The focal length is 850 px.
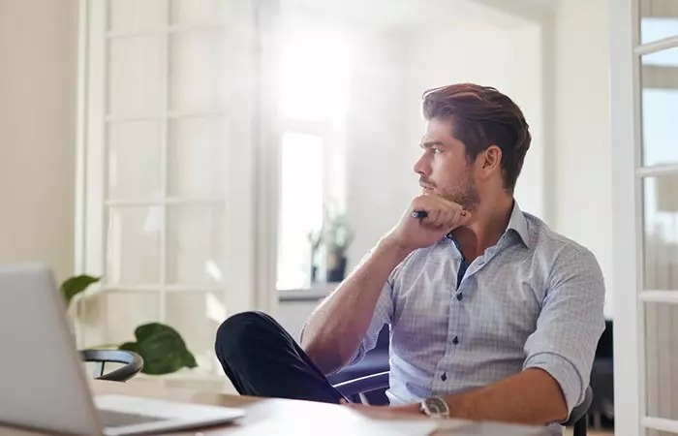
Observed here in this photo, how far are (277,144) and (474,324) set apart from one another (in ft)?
5.46

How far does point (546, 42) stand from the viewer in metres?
5.42

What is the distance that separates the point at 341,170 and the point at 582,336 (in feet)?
14.8

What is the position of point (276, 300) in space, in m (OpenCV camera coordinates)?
(-0.23, 0.31, 3.15)

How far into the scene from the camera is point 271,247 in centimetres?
314

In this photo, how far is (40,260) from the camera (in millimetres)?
3402

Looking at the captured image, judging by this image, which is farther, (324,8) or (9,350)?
(324,8)

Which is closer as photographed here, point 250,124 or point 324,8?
point 250,124

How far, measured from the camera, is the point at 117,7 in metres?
3.43

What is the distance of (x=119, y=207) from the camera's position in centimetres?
338

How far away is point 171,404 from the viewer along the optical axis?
105 cm

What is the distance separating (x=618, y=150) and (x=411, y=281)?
118 centimetres

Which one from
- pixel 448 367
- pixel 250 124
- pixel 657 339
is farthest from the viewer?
pixel 250 124

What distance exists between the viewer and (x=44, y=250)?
11.2 ft

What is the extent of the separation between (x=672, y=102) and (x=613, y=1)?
37 centimetres

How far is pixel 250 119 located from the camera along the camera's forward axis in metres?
3.12

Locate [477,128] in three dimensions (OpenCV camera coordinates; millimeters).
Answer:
(288, -187, 1775)

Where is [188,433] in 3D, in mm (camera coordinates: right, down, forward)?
(-156, 223, 882)

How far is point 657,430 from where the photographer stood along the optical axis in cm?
257

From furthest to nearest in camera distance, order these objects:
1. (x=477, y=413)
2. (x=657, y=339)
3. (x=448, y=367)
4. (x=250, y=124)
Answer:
(x=250, y=124), (x=657, y=339), (x=448, y=367), (x=477, y=413)

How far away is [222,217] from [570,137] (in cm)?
285

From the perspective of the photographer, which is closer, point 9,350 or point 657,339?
point 9,350

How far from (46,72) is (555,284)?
252cm
